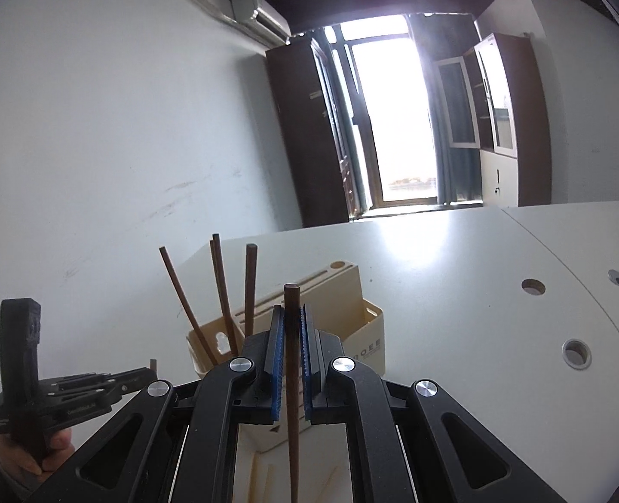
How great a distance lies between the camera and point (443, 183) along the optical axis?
2.712 meters

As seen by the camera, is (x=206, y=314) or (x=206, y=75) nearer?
(x=206, y=314)

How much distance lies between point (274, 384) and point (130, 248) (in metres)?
0.892

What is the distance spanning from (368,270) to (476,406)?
382 mm

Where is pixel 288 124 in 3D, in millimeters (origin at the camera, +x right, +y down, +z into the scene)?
(-170, -1078, 2059)

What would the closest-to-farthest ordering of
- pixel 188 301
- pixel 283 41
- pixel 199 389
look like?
pixel 199 389
pixel 188 301
pixel 283 41

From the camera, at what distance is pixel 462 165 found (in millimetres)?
2535

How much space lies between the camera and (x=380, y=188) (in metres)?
3.129

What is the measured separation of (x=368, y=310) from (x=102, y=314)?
2.533 ft

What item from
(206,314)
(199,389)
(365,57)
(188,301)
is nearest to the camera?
(199,389)

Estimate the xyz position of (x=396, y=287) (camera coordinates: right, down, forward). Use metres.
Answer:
(0.169, 0.070, 0.491)

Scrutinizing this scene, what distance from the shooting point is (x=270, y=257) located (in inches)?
29.56

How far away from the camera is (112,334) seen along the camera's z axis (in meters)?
0.519

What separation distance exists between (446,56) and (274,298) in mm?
3238

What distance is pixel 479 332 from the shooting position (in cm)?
32.9

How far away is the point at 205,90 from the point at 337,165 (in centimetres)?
126.4

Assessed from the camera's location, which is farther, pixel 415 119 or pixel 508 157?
pixel 415 119

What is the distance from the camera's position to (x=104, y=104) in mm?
591

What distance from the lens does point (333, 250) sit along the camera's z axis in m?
0.709

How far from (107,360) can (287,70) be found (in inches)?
89.15

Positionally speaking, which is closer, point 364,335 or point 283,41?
point 364,335

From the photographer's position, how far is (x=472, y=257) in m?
0.515

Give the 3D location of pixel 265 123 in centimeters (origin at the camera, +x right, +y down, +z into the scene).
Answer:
(-32.1, -96.4, 180.8)
